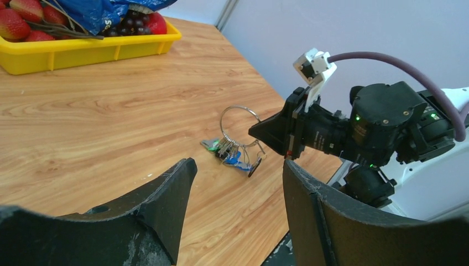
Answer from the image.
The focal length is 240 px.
Is the tool tip left of the yellow tray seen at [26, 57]?
1. Yes 2. No
Answer:
2
What distance is the yellow tray from the camera at?
1. 0.05 m 2. 0.19 m 3. 0.10 m 4. 0.34 m
Answer:
4
